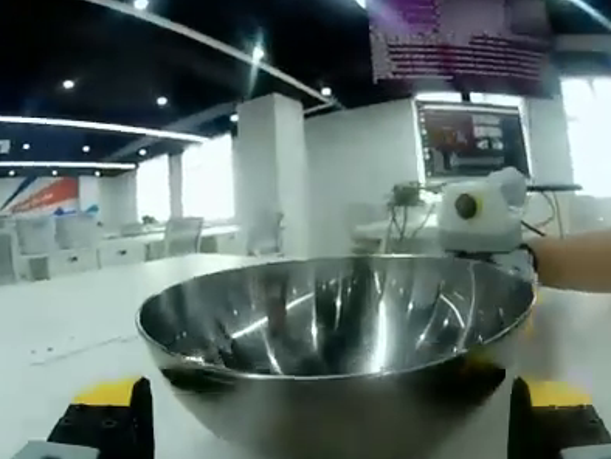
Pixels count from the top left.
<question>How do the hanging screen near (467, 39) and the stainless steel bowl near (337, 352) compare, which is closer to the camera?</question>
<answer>the stainless steel bowl</answer>
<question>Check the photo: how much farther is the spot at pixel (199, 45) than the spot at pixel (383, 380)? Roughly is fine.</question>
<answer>3.02 m</answer>
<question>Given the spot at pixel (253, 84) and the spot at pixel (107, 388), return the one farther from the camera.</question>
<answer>the spot at pixel (253, 84)</answer>
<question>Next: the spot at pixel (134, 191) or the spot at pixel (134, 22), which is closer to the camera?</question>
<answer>the spot at pixel (134, 22)</answer>
